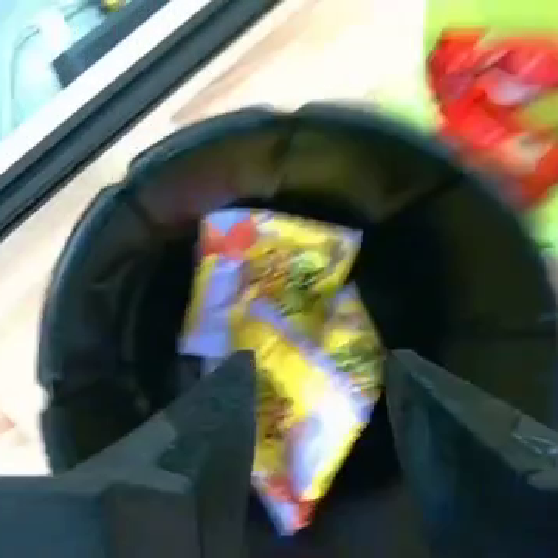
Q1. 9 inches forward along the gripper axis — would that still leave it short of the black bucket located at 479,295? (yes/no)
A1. no

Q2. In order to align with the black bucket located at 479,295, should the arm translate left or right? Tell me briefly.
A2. Looks like right.

